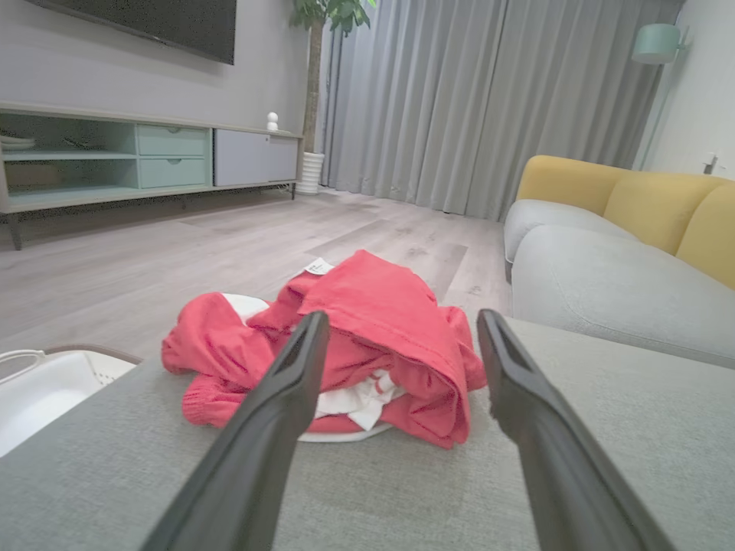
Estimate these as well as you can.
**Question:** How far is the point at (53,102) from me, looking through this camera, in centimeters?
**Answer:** roughly 168.5 cm

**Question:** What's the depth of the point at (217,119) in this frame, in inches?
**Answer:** roughly 101.7 in

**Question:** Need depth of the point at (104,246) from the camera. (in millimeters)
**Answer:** roughly 1558 mm

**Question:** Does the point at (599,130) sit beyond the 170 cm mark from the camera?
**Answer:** yes

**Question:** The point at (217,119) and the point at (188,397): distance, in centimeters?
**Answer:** roughly 273.0 cm

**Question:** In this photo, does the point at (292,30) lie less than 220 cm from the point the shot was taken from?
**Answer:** no

